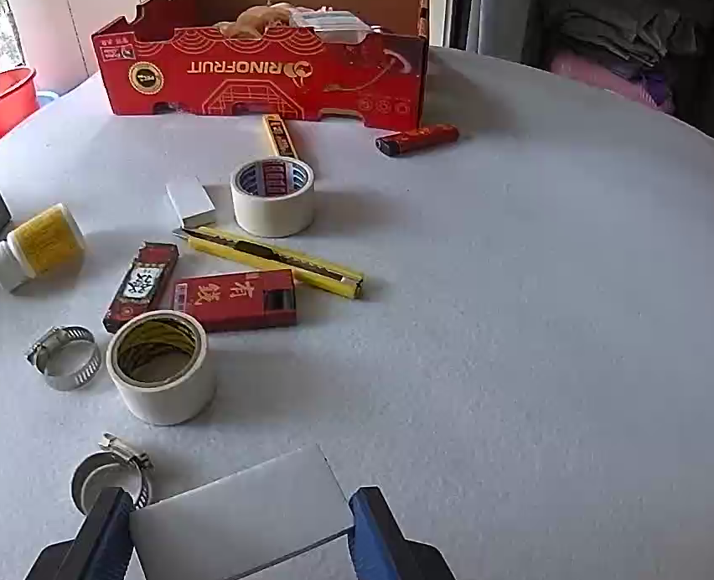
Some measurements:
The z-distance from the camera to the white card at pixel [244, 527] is 105 mm.
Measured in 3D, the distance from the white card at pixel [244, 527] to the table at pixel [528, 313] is 231 mm.
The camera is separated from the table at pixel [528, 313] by 294 mm.
